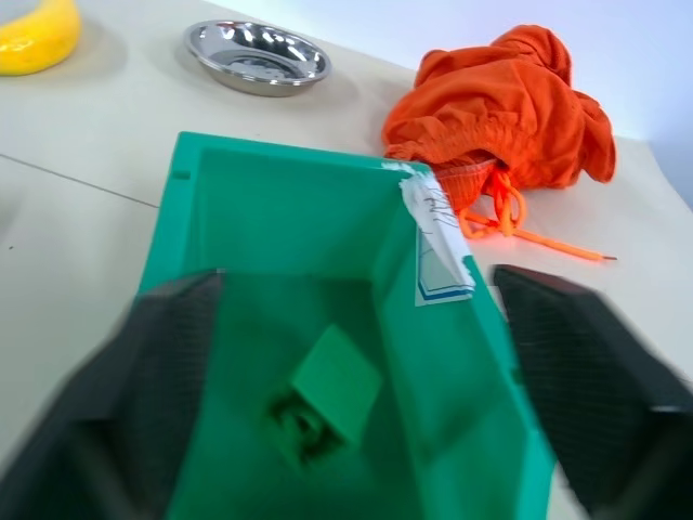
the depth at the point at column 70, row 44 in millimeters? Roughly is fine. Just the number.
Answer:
371
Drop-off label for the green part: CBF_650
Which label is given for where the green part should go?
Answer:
CBF_650
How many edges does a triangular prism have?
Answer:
nine edges
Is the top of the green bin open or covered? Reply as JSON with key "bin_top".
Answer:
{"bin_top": "open"}
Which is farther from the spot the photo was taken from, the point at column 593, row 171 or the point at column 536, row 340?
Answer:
point at column 593, row 171
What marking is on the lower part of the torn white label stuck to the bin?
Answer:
blue lines
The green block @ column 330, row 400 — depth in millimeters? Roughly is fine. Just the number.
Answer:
171
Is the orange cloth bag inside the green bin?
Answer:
No, it's on the table outside the bin.
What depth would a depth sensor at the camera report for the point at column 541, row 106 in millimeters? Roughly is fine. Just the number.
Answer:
371
